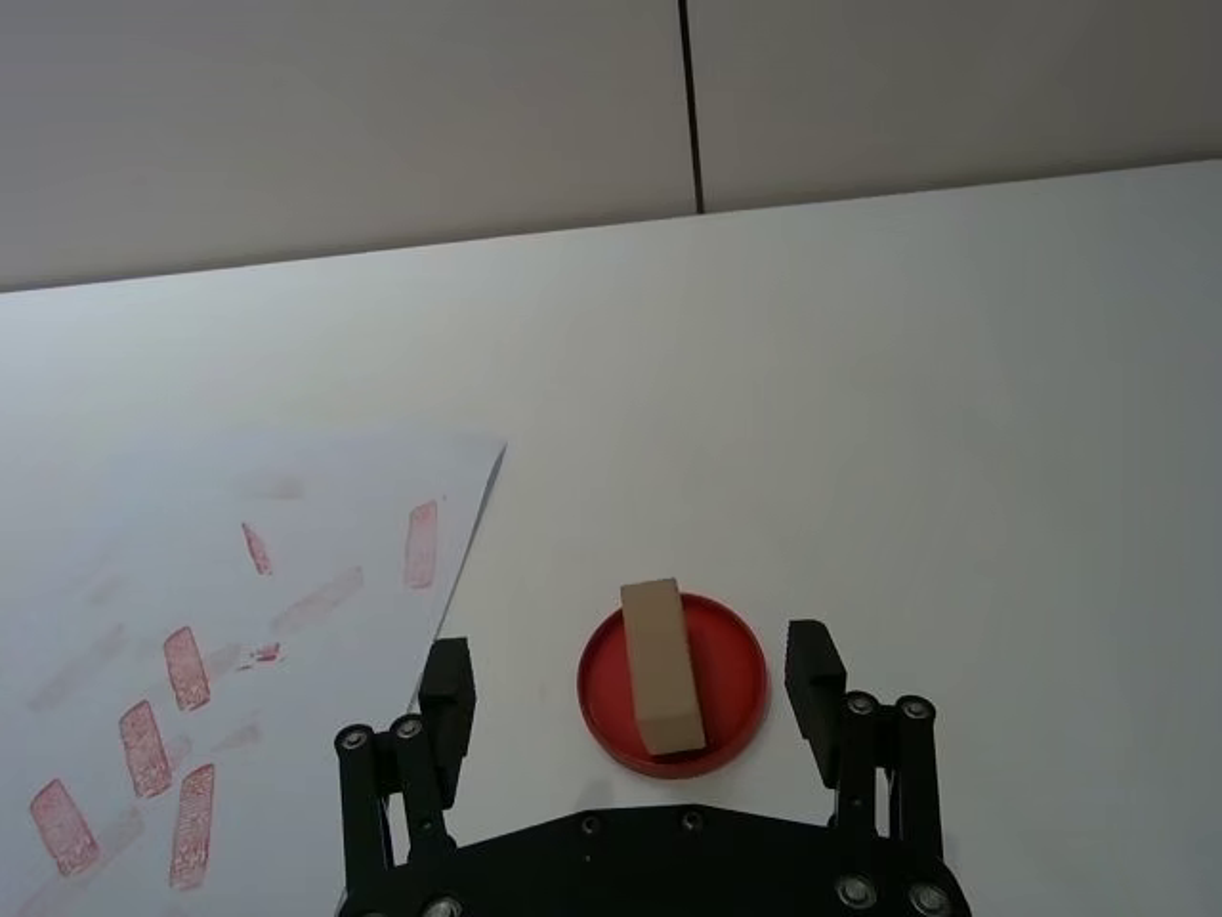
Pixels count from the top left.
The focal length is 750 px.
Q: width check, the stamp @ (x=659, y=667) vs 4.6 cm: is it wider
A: no
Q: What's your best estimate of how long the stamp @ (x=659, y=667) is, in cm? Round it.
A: approximately 5 cm
